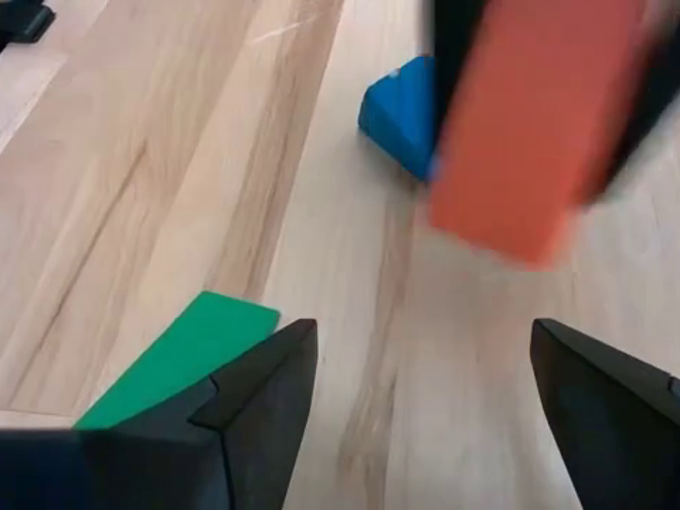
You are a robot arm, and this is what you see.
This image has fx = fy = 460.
Query: From where this photo was taken, how far away is the red block at (x=540, y=128), in cm? No need to be exact. Just the number.
Result: 8
Query: From where this photo was taken, how far away is the spot at (x=386, y=425), in cm? No need to be exact. Just the number.
Result: 13
Query: From where this photo was taken, how far away is the blue block at (x=400, y=115), in cm? No need to be exact. Just the number.
Result: 16
Query: From where this photo was taken, how far away is the green block at (x=180, y=360), in cm? No need to be exact. Just the number.
Result: 14
